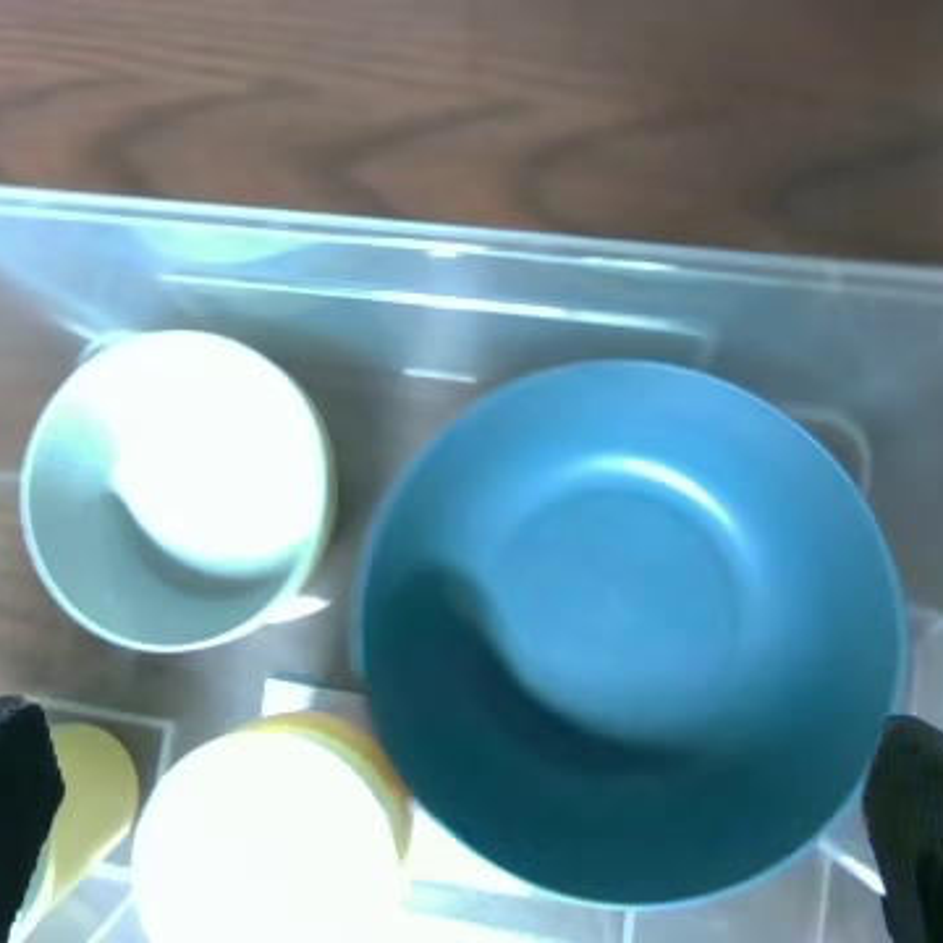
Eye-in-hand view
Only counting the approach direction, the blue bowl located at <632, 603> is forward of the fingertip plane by 20.5 cm.
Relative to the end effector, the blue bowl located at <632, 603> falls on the right.
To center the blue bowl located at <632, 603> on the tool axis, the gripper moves 7.0 cm to the right and 11.2 cm down.
